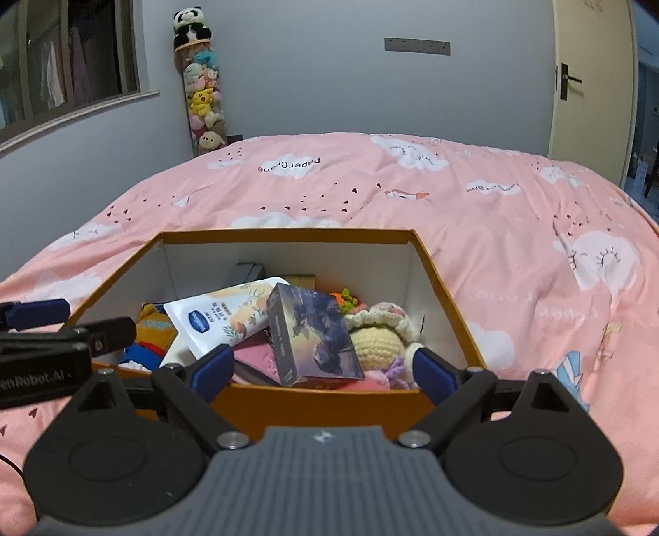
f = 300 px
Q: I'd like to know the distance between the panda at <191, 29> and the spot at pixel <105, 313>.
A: 230.9 centimetres
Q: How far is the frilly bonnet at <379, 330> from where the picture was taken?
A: 24.3 centimetres
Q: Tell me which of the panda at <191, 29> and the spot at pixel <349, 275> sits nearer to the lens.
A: the spot at pixel <349, 275>
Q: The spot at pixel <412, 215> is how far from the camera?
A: 44.7 centimetres
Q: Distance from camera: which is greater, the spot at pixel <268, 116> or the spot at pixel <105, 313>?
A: the spot at pixel <268, 116>
